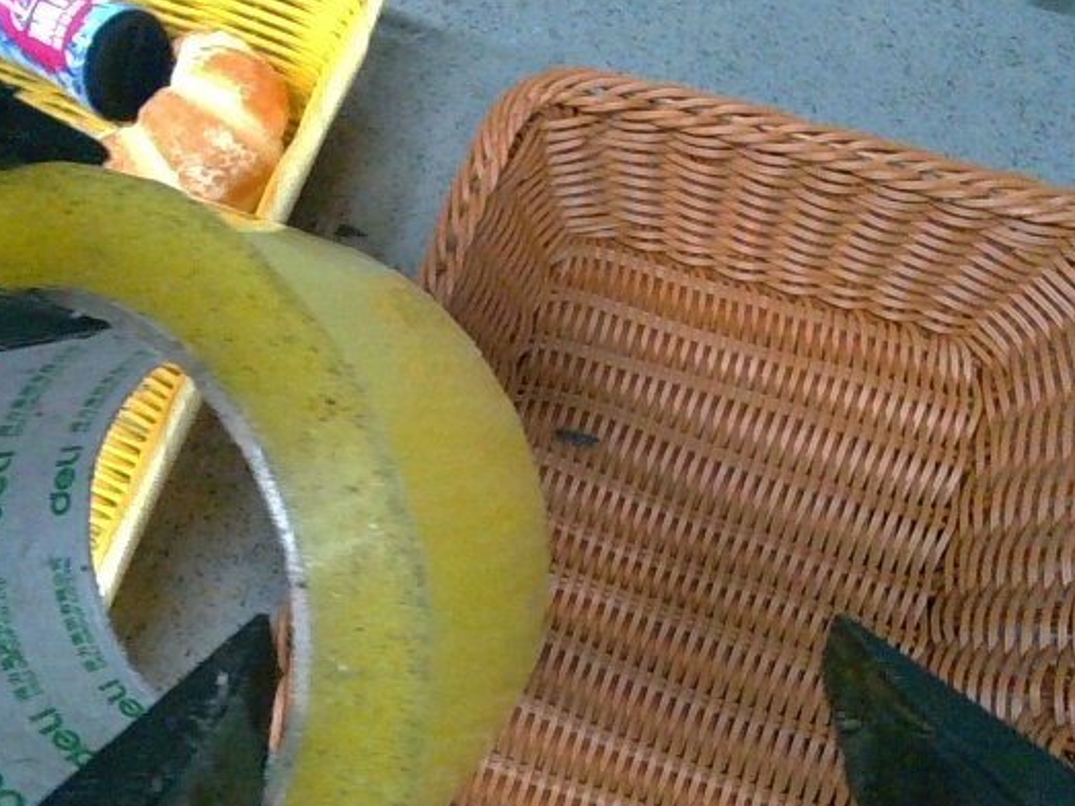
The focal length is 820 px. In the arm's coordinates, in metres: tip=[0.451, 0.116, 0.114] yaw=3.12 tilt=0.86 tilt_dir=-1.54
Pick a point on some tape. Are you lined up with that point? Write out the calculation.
Tape: at (373, 426)
Going straight down, the gripper lands at: (530, 639)
Gap right in the image ≈ -0.016 m
Gap up in the image ≈ 0.019 m
Image right, in the arm's axes = (cos(yaw), sin(yaw)) = (cos(3.12), sin(3.12)) = (-1.000, 0.022)
Image up, in the arm's axes = (-sin(yaw), cos(yaw)) = (-0.022, -1.000)
Move = gap right × image right + gap up × image up = -0.016 × (-1.000, 0.022) + 0.019 × (-0.022, -1.000) = (0.016, -0.019) m
Target = tip + move = (0.451, 0.116) + (0.016, -0.019) = (0.467, 0.097) m
Distance to move = √(0.016² + (-0.019)²) = 0.025 m
Lined up (within 0.02 m)? 0.025 ≥ 0.02, so no
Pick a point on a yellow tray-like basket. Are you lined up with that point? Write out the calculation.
Yellow tray-like basket: at (305, 9)
Going straight down, the gripper lands at: (530, 639)
Gap right in the image ≈ -0.084 m
Gap up in the image ≈ 0.260 m
Image right, in the arm's axes = (cos(yaw), sin(yaw)) = (cos(3.12), sin(3.12)) = (-1.000, 0.022)
Image up, in the arm's axes = (-sin(yaw), cos(yaw)) = (-0.022, -1.000)
Move = gap right × image right + gap up × image up = -0.084 × (-1.000, 0.022) + 0.260 × (-0.022, -1.000) = (0.078, -0.262) m
Target = tip + move = (0.451, 0.116) + (0.078, -0.262) = (0.529, -0.146) m
Distance to move = √(0.078² + (-0.262)²) = 0.273 m
Lined up (within 0.02 m)? 0.273 ≥ 0.02, so no
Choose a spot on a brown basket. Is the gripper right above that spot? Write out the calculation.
Brown basket: at (810, 369)
Going straight down, the gripper lands at: (530, 639)
Gap right in the image ≈ 0.112 m
Gap up in the image ≈ 0.121 m
Image right, in the arm's axes = (cos(yaw), sin(yaw)) = (cos(3.12), sin(3.12)) = (-1.000, 0.022)
Image up, in the arm's axes = (-sin(yaw), cos(yaw)) = (-0.022, -1.000)
Move = gap right × image right + gap up × image up = 0.112 × (-1.000, 0.022) + 0.121 × (-0.022, -1.000) = (-0.115, -0.119) m
Target = tip + move = (0.451, 0.116) + (-0.115, -0.119) = (0.336, -0.003) m
Distance to move = √((-0.115)² + (-0.119)²) = 0.165 m
Lined up (within 0.02 m)? 0.165 ≥ 0.02, so no
